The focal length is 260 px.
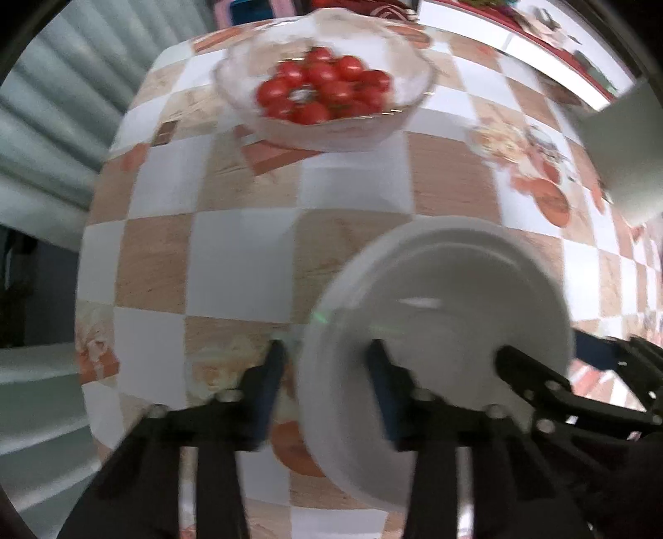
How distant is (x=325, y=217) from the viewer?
5.88 inches

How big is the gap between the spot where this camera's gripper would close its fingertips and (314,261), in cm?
4.9

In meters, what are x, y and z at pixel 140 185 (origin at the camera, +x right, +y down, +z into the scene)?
(-0.153, -0.078, 0.158)

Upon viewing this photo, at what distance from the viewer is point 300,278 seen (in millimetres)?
145

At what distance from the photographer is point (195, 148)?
0.516 feet

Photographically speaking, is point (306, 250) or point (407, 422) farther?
point (306, 250)

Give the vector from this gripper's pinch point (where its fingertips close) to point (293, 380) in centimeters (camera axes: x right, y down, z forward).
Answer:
(-1.9, 2.2, 0.6)

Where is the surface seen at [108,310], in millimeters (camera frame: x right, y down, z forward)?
(-176, 24, 149)

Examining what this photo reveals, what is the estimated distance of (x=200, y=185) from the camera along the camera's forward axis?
15.5 cm

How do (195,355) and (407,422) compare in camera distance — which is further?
(195,355)

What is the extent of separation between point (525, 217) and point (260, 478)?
0.26 meters

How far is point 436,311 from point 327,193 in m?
0.10

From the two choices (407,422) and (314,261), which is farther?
(314,261)

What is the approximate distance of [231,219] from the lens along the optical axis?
0.15 metres

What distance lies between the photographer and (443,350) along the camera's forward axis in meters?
0.13

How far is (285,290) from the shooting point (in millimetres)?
144

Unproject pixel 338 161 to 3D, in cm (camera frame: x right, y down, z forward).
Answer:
(0.7, -7.6, 15.2)

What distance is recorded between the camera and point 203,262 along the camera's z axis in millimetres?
149

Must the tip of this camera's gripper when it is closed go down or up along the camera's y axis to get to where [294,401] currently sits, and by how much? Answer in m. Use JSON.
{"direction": "down", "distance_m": 0.035}

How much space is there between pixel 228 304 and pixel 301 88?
15.9 centimetres

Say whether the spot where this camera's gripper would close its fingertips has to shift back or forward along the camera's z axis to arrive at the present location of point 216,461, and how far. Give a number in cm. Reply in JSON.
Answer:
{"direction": "back", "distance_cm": 8.0}

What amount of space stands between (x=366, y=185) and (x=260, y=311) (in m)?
0.10

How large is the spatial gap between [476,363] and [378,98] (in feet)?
0.59

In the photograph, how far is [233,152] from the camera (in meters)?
0.16

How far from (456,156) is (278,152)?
125 mm
